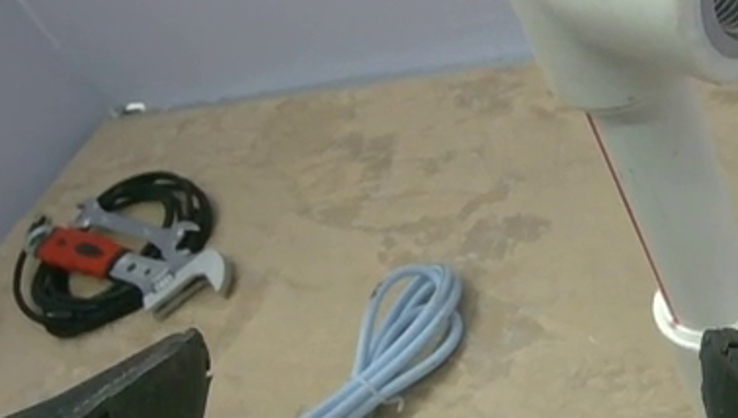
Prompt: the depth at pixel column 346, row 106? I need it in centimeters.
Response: 76.4 centimeters.

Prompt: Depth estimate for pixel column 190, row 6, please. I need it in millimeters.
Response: 857 millimeters.

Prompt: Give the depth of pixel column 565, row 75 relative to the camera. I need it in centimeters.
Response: 17.1 centimeters.

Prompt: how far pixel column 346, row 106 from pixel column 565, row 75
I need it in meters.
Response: 0.598 meters.

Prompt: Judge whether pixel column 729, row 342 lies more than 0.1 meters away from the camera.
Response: Yes.

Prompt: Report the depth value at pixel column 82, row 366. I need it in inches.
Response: 26.6 inches.

